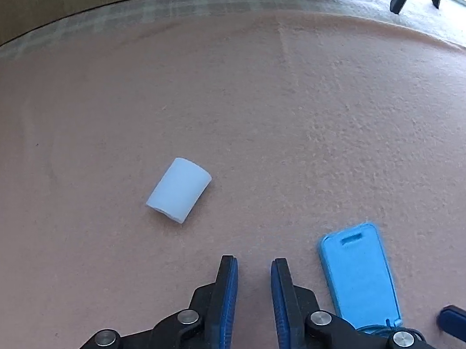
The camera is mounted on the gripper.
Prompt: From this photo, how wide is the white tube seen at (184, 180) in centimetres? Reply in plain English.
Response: 2.1 centimetres wide.

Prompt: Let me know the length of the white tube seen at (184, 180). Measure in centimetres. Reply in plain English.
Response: I make the white tube seen at (184, 180) about 3.0 centimetres.

